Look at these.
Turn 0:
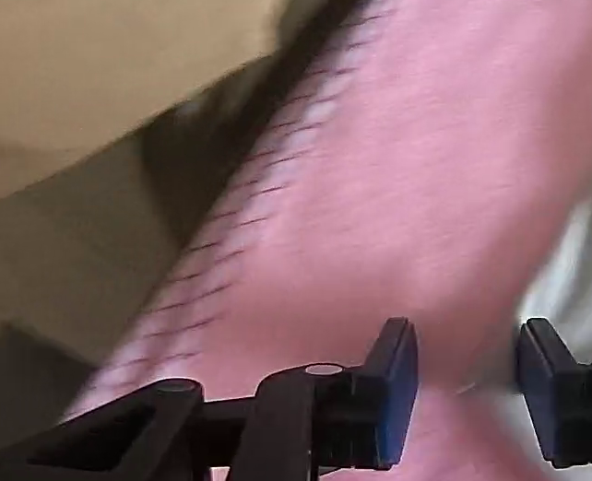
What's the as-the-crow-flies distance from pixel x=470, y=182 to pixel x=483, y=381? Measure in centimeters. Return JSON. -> {"value_cm": 5.4}
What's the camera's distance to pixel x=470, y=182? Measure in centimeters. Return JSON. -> {"value_cm": 18.3}
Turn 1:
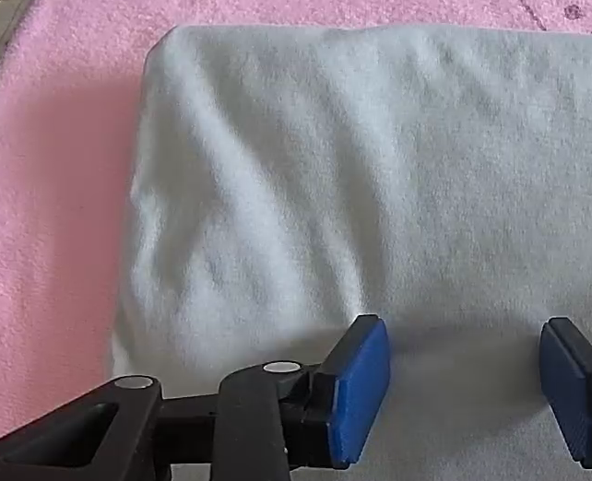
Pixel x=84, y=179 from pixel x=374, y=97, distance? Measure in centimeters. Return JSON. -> {"value_cm": 9.5}
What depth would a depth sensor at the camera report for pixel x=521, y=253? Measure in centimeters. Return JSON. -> {"value_cm": 15.3}
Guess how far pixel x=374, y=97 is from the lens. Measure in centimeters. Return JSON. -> {"value_cm": 17.4}
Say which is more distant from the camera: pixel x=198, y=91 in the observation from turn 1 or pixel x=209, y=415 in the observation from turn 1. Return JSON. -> {"value": "pixel x=198, y=91 in the observation from turn 1"}
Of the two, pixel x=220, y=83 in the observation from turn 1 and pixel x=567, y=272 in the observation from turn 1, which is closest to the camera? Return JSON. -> {"value": "pixel x=567, y=272 in the observation from turn 1"}
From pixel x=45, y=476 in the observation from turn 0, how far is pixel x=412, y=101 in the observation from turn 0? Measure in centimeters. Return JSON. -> {"value_cm": 15.0}
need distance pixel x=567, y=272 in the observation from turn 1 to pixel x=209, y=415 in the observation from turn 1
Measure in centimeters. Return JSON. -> {"value_cm": 9.2}
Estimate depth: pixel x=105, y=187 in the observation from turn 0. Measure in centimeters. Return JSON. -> {"value_cm": 67.6}
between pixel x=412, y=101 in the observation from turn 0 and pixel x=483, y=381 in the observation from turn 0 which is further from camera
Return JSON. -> {"value": "pixel x=412, y=101 in the observation from turn 0"}
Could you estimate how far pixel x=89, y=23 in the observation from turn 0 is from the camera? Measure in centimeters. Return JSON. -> {"value_cm": 15.5}
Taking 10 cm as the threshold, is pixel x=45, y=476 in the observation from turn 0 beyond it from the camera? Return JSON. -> {"value": false}
